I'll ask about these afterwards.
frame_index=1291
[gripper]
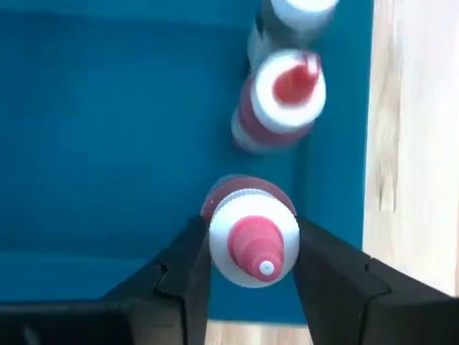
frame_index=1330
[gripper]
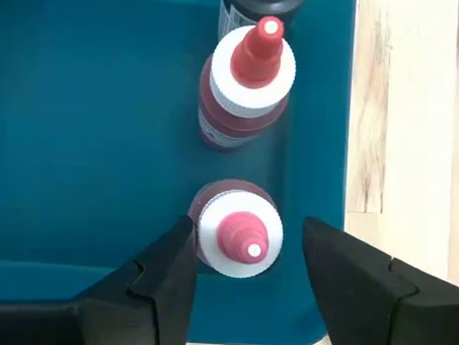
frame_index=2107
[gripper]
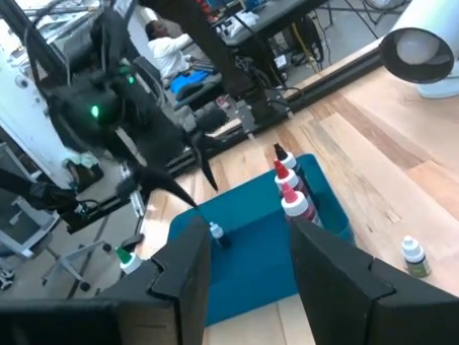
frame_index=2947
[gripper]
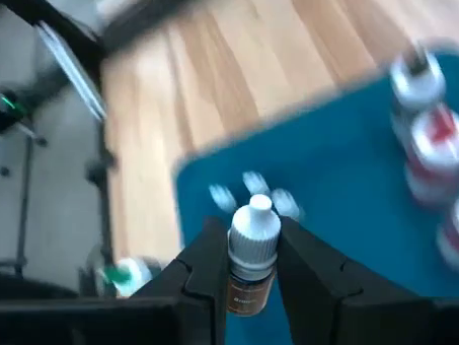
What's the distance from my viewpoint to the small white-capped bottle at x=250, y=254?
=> About 9.4cm.
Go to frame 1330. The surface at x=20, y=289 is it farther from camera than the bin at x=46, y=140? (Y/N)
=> N.
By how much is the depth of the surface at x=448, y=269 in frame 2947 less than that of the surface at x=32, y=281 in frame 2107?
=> 265.1cm.
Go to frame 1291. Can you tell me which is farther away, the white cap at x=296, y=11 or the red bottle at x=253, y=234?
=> The white cap.
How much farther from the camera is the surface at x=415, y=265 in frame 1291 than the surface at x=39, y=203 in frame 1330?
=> 3.7cm.
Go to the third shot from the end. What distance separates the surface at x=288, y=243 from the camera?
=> About 19.5cm.
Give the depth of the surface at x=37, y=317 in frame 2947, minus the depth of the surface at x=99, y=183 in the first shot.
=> -18.4cm.
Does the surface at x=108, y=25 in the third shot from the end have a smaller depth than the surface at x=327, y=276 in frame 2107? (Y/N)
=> N.
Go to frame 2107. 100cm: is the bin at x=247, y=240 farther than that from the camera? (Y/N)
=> N.
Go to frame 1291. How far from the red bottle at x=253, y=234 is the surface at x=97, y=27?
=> About 20.0cm.
